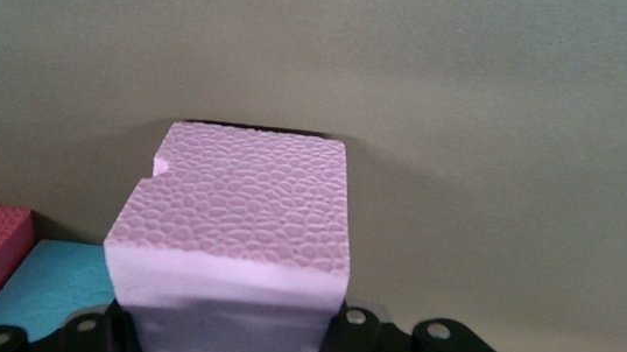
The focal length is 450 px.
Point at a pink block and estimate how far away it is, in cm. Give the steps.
Position in the image: (229, 245)
Opposite edges: (106, 255), (349, 255)
Size in the image = 349 - 106 = 243 px
True size ≈ 5.8 cm
Depth = focal length * true size / size in the image = 450 * 5.8 / 243 = 10.7 cm
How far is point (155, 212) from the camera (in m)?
0.115
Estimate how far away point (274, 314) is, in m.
0.111
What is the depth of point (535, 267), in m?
0.182
